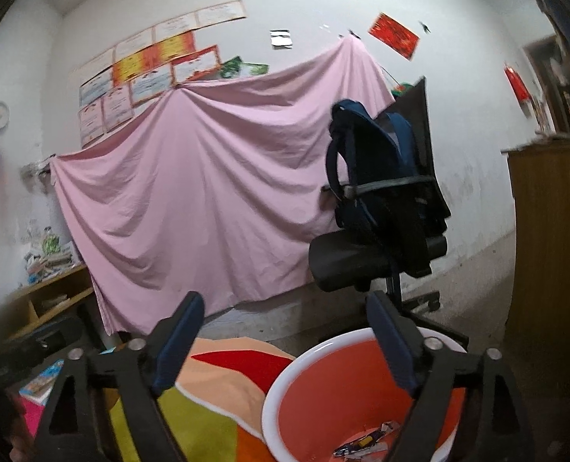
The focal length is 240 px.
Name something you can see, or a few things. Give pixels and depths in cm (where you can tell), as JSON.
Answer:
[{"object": "wooden cabinet", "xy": [554, 238]}, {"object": "bucket", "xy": [326, 396], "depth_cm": 31.6}, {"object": "colourful blanket", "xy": [209, 423], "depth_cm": 18.9}]

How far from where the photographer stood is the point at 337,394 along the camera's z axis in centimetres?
32.5

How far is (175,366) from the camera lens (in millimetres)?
70

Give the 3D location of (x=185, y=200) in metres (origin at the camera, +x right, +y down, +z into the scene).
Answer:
(-0.463, -0.143, 1.041)

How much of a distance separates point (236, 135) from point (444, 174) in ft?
3.942

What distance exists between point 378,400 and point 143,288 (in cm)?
113.4

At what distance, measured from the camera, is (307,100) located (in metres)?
1.035

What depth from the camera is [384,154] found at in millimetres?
572

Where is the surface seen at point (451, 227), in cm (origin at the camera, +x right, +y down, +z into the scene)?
(103.0, -2.2, 121.6)

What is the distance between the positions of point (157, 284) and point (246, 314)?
481mm

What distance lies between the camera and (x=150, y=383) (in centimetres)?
5.5

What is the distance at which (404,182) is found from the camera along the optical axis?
477 millimetres

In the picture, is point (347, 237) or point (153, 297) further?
point (153, 297)

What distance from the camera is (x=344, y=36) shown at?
1.016 meters

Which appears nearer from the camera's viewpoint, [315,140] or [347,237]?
[347,237]

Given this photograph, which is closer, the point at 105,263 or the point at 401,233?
the point at 401,233

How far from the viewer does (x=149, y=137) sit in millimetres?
982

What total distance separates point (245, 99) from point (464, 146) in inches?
54.62
